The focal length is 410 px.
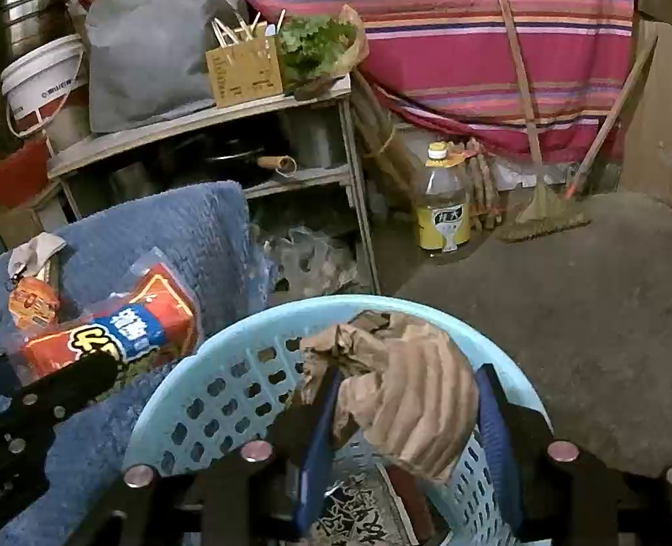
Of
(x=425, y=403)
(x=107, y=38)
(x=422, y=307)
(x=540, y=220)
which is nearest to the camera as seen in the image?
(x=425, y=403)

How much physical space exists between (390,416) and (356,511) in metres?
0.265

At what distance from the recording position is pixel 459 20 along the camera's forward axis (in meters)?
1.001

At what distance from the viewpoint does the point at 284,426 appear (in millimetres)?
89

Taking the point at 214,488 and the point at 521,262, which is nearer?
the point at 214,488

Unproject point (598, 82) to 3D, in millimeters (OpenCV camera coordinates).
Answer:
(853, -654, 1046)

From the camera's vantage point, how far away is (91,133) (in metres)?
1.013

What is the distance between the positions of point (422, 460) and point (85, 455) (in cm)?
23.8

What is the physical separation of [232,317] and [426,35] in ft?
3.357

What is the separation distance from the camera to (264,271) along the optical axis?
535 millimetres

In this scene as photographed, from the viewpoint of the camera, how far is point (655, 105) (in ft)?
3.320

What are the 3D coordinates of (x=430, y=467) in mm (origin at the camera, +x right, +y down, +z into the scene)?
(23, 51, 95)

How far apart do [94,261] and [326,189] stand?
0.730m

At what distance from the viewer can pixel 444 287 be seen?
1046mm

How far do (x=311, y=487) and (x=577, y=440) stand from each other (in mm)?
764

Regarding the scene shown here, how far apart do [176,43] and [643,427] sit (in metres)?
1.258

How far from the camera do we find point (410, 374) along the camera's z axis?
105 millimetres

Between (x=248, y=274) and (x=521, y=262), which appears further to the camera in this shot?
(x=521, y=262)

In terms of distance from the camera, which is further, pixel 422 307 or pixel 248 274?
pixel 248 274

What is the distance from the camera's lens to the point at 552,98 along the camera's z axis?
1093 mm

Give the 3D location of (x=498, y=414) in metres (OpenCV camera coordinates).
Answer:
(0.038, 0.034, 0.087)

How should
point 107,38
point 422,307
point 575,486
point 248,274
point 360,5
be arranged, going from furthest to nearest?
point 360,5
point 107,38
point 248,274
point 422,307
point 575,486

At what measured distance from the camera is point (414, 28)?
40.17 inches
